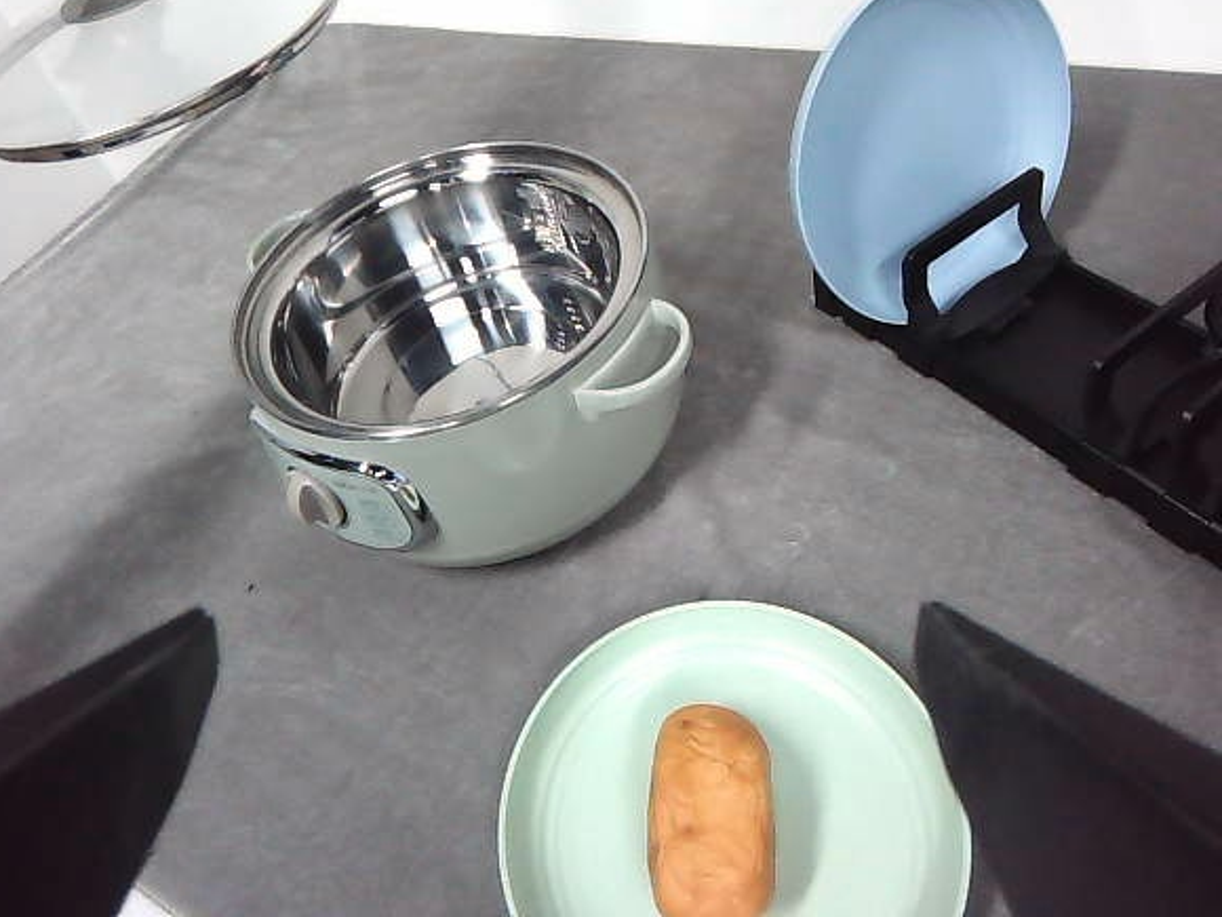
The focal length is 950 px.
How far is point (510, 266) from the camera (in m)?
0.612
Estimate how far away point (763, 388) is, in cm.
59.5
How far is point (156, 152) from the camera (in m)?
0.995
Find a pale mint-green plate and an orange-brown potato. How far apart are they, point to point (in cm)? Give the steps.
Pale mint-green plate: at (873, 831), depth ≈ 41.0 cm
Orange-brown potato: at (713, 869), depth ≈ 37.3 cm
Offset across the image ≈ 7.4 cm
Depth offset = 41.0 - 37.3 = 3.7 cm
Total distance = √(offset across the image² + depth offset²) = √(7.4² + 3.7²) = 8.3 cm
